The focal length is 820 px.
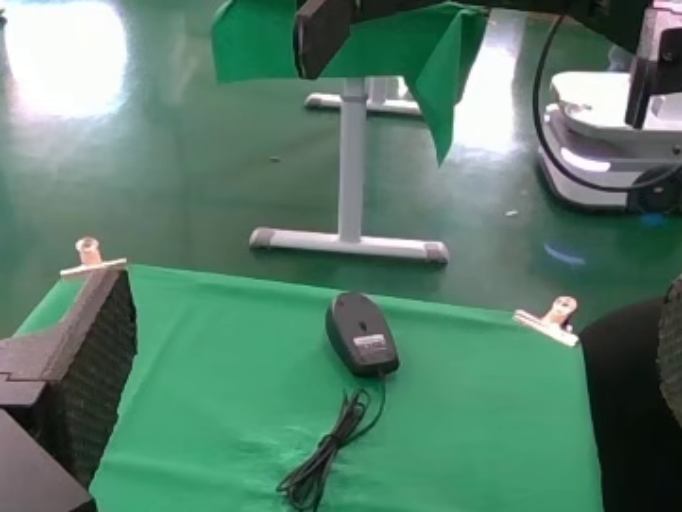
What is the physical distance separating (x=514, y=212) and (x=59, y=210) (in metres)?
1.510

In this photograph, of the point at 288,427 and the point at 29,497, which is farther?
the point at 288,427

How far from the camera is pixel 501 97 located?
11.755 feet

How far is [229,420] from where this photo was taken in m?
0.813

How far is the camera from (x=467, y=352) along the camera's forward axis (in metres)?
0.907

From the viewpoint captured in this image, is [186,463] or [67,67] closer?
[186,463]

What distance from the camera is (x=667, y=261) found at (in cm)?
257.3

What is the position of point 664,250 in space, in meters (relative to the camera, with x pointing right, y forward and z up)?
(1.038, 2.627, 0.018)

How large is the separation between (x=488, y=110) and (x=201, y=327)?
2731 mm

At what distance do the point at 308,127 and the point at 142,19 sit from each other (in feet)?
4.979

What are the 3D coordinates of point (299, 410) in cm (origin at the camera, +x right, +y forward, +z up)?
(-4.1, 82.6, -15.5)

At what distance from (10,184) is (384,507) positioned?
2453mm

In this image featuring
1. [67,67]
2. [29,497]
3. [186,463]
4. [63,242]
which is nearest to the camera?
[29,497]

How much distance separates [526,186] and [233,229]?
105.9cm

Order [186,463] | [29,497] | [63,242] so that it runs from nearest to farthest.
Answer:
[29,497]
[186,463]
[63,242]

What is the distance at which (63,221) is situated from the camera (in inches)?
104.23

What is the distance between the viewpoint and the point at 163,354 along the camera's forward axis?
35.03 inches

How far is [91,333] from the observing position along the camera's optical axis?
135 millimetres

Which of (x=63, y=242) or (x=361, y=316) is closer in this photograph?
(x=361, y=316)

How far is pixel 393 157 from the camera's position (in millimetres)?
3080

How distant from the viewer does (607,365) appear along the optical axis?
0.877 m

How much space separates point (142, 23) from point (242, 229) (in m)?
2.029

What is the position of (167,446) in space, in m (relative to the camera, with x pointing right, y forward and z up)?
(-0.165, 0.781, -0.181)
